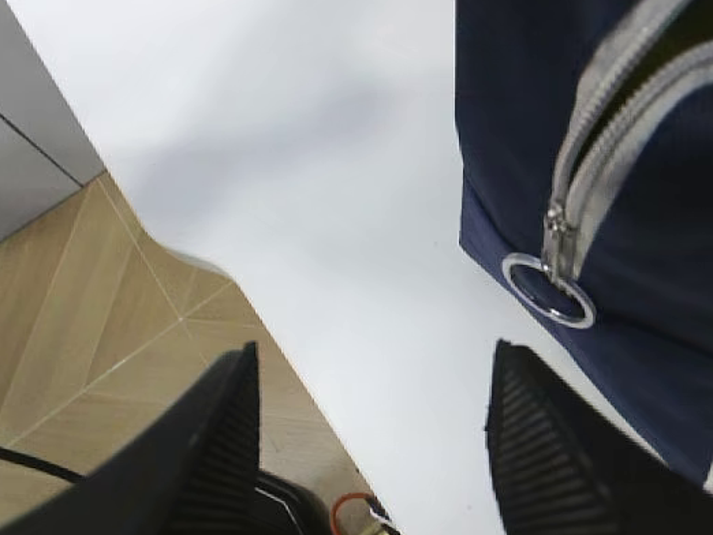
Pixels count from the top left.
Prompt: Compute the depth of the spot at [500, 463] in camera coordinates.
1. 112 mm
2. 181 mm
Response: 1. 112 mm

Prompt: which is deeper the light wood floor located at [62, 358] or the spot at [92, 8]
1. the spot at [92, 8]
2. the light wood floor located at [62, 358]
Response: 2. the light wood floor located at [62, 358]

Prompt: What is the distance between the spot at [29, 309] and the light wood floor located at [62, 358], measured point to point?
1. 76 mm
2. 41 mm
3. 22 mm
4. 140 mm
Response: 4. 140 mm

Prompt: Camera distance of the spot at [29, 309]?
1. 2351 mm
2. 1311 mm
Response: 2. 1311 mm

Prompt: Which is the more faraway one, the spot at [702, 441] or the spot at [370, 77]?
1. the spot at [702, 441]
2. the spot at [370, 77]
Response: 2. the spot at [370, 77]

